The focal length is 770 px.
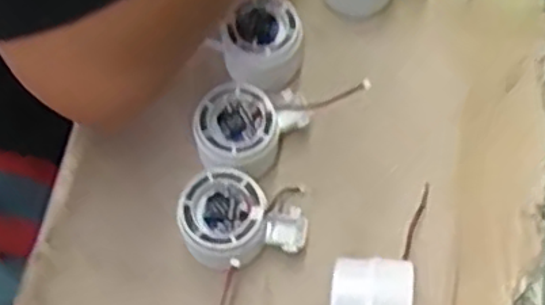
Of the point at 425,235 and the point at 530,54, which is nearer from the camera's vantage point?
the point at 425,235

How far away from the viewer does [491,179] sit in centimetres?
54.9

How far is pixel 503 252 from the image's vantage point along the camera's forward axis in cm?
52.6

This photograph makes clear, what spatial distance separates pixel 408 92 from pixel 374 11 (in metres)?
0.072

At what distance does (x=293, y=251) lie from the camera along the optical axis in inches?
20.64

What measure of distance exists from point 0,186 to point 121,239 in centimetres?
80.7

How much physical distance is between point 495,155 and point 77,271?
0.309m

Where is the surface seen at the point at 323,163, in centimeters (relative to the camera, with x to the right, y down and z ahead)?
(3.8, 0.8, 57.6)

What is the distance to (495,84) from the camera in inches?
23.52

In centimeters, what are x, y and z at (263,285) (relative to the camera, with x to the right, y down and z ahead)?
(-0.6, 9.0, 52.4)

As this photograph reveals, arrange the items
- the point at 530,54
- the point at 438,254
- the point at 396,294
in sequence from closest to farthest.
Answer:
1. the point at 396,294
2. the point at 438,254
3. the point at 530,54

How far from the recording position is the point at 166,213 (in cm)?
56.4

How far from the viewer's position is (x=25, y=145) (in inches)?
29.24

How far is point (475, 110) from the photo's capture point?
591 millimetres

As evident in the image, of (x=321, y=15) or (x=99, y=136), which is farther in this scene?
(x=321, y=15)

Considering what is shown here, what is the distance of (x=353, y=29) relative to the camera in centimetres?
62.7

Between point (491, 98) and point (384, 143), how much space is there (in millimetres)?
91

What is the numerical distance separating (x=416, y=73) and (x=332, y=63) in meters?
0.067

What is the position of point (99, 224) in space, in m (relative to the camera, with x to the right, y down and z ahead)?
(-0.127, 0.053, 0.564)

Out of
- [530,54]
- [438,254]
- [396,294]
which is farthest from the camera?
[530,54]

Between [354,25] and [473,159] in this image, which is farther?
[354,25]

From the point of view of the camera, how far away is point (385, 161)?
1.877ft

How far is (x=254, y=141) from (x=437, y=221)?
0.135 m
